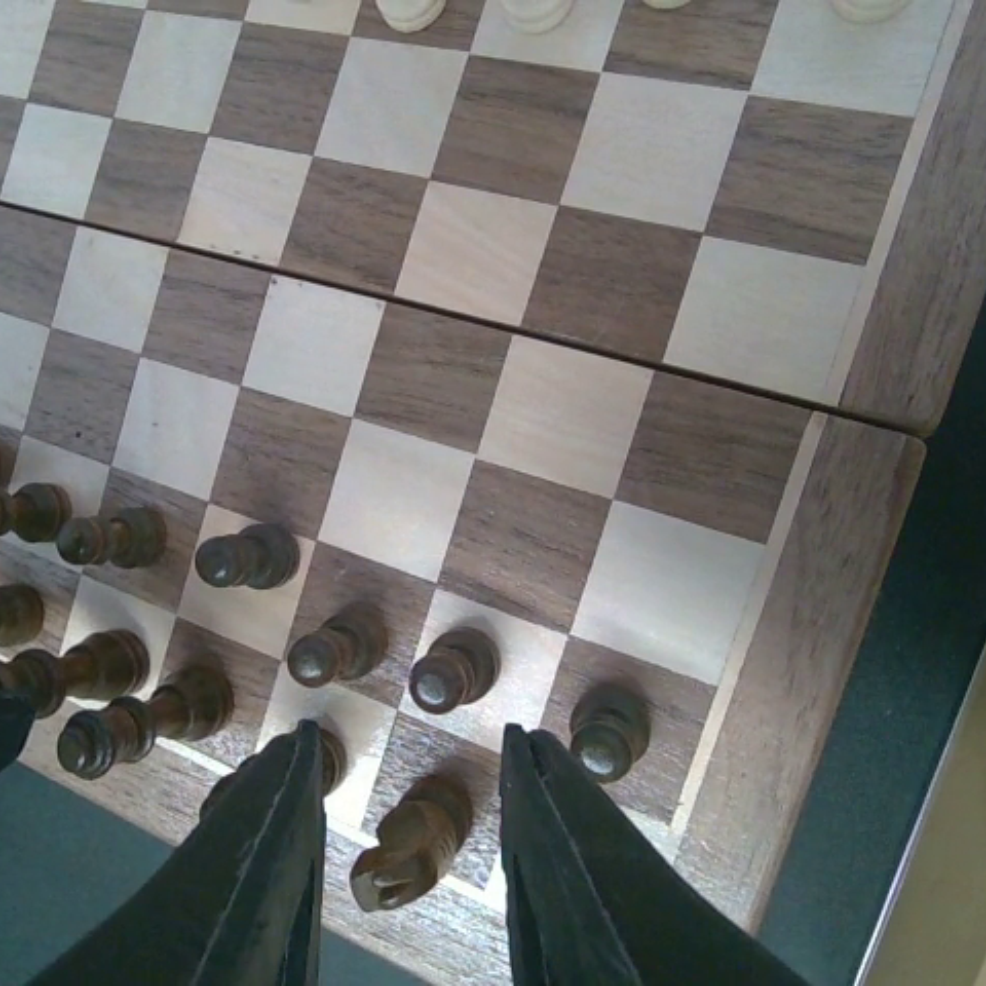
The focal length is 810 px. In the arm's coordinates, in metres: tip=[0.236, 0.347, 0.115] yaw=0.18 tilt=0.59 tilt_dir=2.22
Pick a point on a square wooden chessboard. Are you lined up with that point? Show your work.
Square wooden chessboard: at (658, 533)
Spot straight below the gripper: (520, 674)
Offset right in the picture ≈ 0.029 m
Offset up in the picture ≈ 0.029 m
Picture right, in the arm's axes = (cos(yaw), sin(yaw)) = (cos(0.18), sin(0.18)) = (0.984, 0.179)
Picture up, in the arm's axes = (-sin(yaw), cos(yaw)) = (-0.179, 0.984)
Move = offset right × picture right + offset up × picture up = 0.029 × (0.984, 0.179) + 0.029 × (-0.179, 0.984) = (0.023, 0.034) m
Target = tip + move = (0.236, 0.347) + (0.023, 0.034) = (0.259, 0.381) m
Length of the move = √(0.023² + 0.034²) = 0.041 m
Lined up (within 0.02 m)? 0.041 ≥ 0.02, so no
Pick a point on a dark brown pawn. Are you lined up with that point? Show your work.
Dark brown pawn: at (452, 676)
Spot straight below the gripper: (520, 674)
Offset right in the picture ≈ -0.009 m
Offset up in the picture ≈ 0.003 m
Picture right, in the arm's axes = (cos(yaw), sin(yaw)) = (cos(0.18), sin(0.18)) = (0.984, 0.179)
Picture up, in the arm's axes = (-sin(yaw), cos(yaw)) = (-0.179, 0.984)
Move = offset right × picture right + offset up × picture up = -0.009 × (0.984, 0.179) + 0.003 × (-0.179, 0.984) = (-0.009, 0.001) m
Target = tip + move = (0.236, 0.347) + (-0.009, 0.001) = (0.227, 0.348) m
Length of the move = √((-0.009)² + 0.001²) = 0.009 m
Lined up (within 0.02 m)? 0.009 < 0.02, so yes
